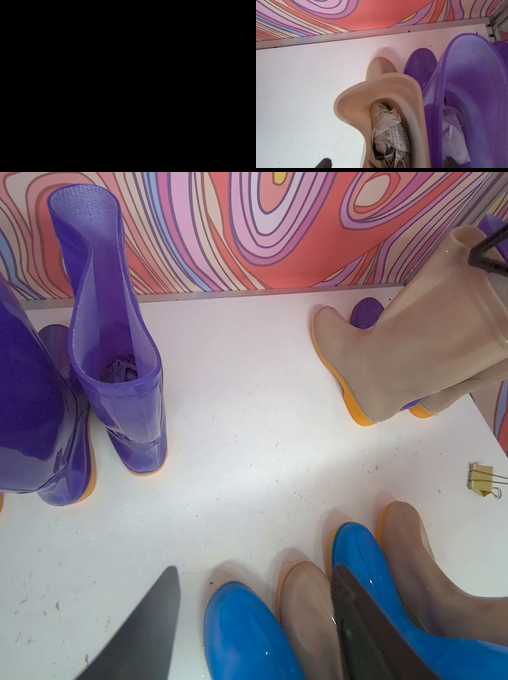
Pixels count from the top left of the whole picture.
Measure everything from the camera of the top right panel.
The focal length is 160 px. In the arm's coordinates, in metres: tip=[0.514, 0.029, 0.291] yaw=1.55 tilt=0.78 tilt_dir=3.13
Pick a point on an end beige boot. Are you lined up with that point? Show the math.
End beige boot: at (351, 96)
Going straight down, the gripper lands at: (389, 150)
Offset right in the image ≈ -0.029 m
Offset up in the image ≈ 0.041 m
Image right, in the arm's axes = (cos(yaw), sin(yaw)) = (cos(1.55), sin(1.55)) = (0.021, 1.000)
Image up, in the arm's axes = (-sin(yaw), cos(yaw)) = (-1.000, 0.021)
Move = offset right · image right + offset up · image up = -0.029 · (0.021, 1.000) + 0.041 · (-1.000, 0.021) = (-0.042, -0.028) m
Goal = tip + move = (0.514, 0.029) + (-0.042, -0.028) = (0.472, 0.001) m
Length of the move = √((-0.042)² + (-0.028)²) = 0.050 m
Lined up (within 0.02 m)? 0.050 ≥ 0.02, so no
